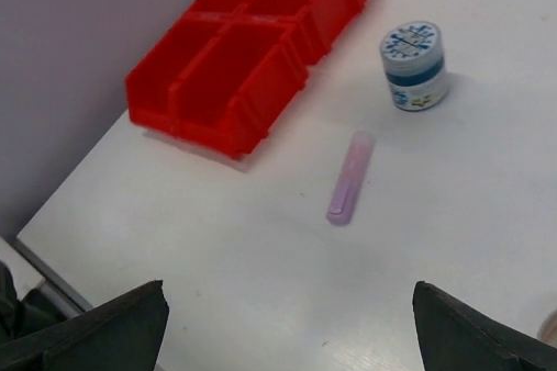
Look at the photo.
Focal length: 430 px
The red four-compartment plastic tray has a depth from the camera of 59.6 centimetres.
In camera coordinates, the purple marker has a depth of 44.0 centimetres.
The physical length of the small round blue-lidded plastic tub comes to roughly 9.0 centimetres.
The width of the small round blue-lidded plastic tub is 6.0 centimetres.
